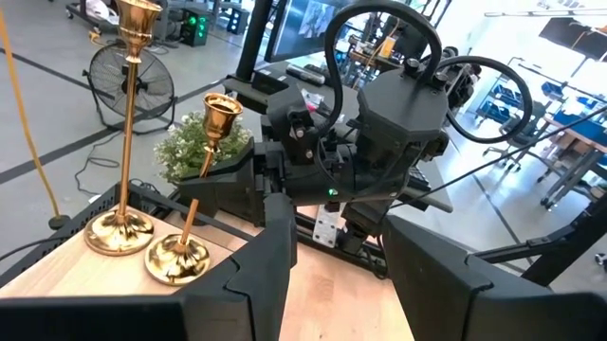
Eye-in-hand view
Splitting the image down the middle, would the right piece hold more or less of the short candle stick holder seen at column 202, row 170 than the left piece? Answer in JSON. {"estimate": "less"}
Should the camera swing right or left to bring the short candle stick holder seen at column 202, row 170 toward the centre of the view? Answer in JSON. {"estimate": "left"}
